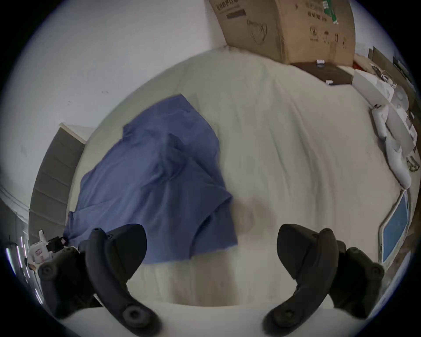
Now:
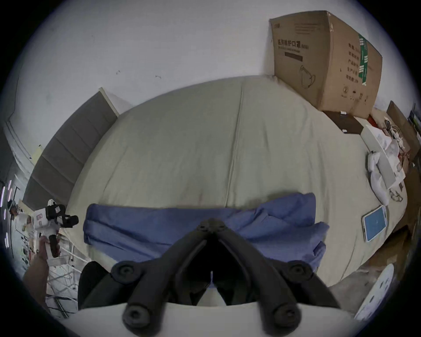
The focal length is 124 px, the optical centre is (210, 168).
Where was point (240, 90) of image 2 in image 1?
[180, 75]
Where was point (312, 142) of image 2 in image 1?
[279, 111]
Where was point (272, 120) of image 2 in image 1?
[210, 97]
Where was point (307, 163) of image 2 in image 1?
[271, 154]
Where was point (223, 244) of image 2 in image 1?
on the gripper
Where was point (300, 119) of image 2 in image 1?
[256, 82]
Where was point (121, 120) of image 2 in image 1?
[86, 148]
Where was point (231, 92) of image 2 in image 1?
[170, 80]
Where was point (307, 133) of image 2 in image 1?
[268, 98]
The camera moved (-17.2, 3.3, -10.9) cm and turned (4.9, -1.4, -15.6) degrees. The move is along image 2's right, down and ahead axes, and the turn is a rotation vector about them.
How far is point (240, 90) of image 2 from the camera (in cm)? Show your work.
Match in image 1: (180, 75)
Lens distortion: too large to triangulate
Depth: about 58.4 cm
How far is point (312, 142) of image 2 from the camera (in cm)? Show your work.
Match in image 1: (279, 111)
Lens distortion: too large to triangulate
Depth: about 29.9 cm
